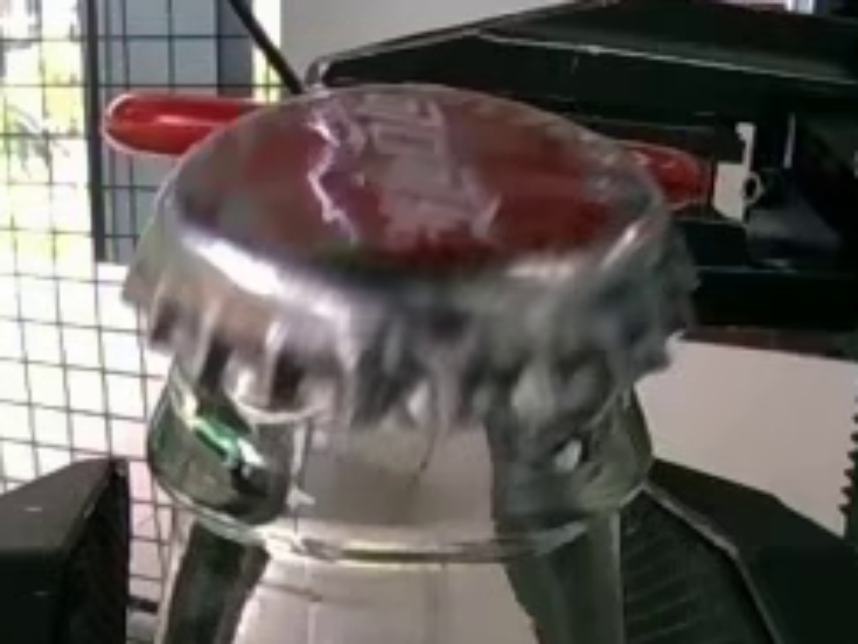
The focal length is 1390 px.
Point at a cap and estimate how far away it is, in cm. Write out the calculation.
Location: (372, 250)
Edge pixels: (133, 264), (675, 244)
Size in the image = √((675 - 133)² + (264 - 244)²) = 542 px
Real size ≈ 3.1 cm
Depth = focal length · real size / size in the image = 1390 · 3.1 / 542 = 8.0 cm
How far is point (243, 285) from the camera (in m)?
0.08
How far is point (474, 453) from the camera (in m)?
0.07
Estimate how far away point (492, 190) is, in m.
0.08
